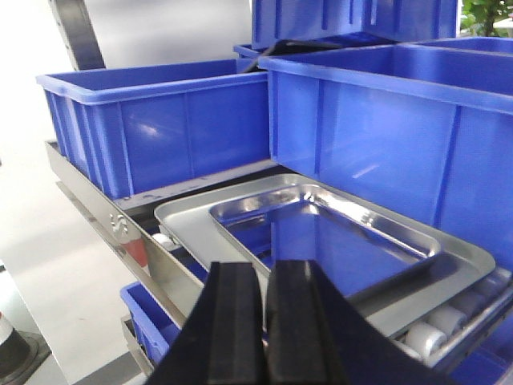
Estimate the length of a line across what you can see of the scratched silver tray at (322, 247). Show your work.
Actual span ≈ 33.6 cm
Edge pixels: (189, 197), (452, 296)
Span in pixels = sqrt((452 - 189)^2 + (296 - 197)^2) = 281 px
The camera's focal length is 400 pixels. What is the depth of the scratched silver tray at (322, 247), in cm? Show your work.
Depth = focal length * actual span / span in pixels = 400 * 33.6 / 281 = 47.8 cm
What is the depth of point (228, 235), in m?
0.464
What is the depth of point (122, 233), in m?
0.564
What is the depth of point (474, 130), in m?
0.399
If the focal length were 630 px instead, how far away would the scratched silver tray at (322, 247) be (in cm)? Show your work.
Depth = focal length * actual span / span in pixels = 630 * 33.6 / 281 = 75.3 cm
